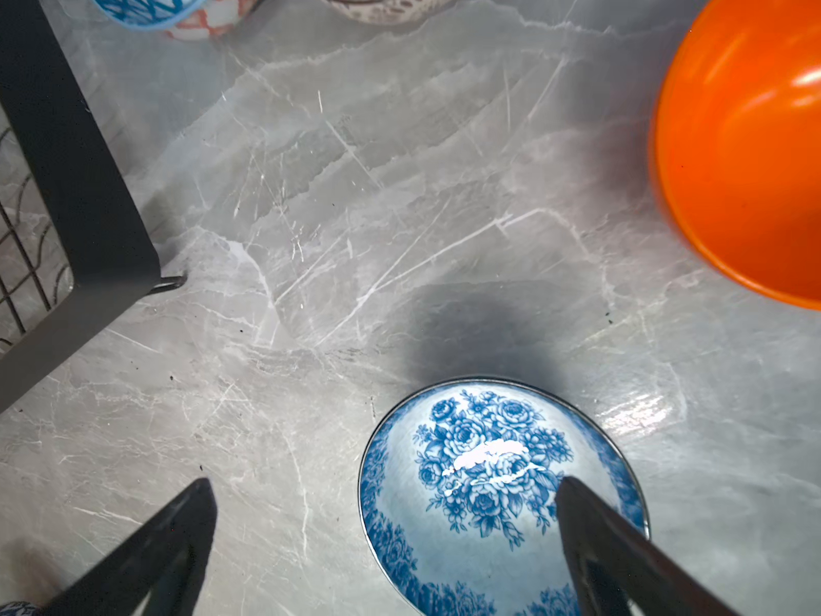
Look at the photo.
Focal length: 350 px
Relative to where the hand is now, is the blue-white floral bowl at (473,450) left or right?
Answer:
right
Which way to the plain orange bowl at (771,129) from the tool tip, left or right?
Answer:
right
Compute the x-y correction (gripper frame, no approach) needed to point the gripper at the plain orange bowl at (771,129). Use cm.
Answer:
right by 16.0 centimeters, then up by 8.2 centimeters
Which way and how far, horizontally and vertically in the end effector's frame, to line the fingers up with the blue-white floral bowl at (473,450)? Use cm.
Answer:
right by 5.3 centimeters, then down by 7.3 centimeters
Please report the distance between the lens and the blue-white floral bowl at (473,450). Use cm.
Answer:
about 19.7 centimeters
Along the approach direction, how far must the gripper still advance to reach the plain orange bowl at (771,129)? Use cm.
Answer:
about 9.1 centimeters
